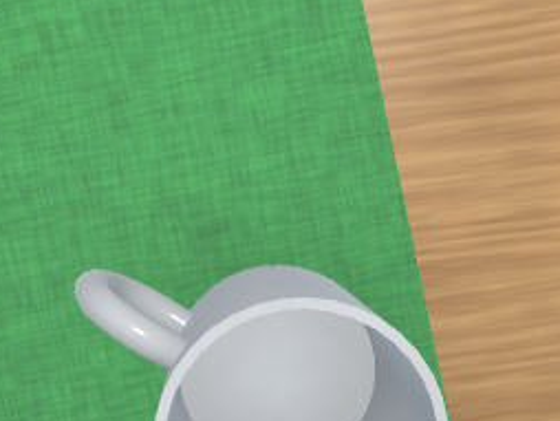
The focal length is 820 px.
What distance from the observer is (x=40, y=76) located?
11.46 inches

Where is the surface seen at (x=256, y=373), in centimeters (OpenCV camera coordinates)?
(-0.9, 6.0, 29.6)

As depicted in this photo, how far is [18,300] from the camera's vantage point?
0.29m

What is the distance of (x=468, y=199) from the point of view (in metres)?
0.31

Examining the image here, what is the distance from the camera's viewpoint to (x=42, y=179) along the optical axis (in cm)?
29.2

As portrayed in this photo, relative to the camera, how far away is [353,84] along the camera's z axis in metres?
0.30

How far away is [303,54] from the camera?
0.979 feet

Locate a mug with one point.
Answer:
[283, 408]

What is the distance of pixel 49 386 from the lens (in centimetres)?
29.4

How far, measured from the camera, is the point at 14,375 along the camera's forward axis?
0.29 meters
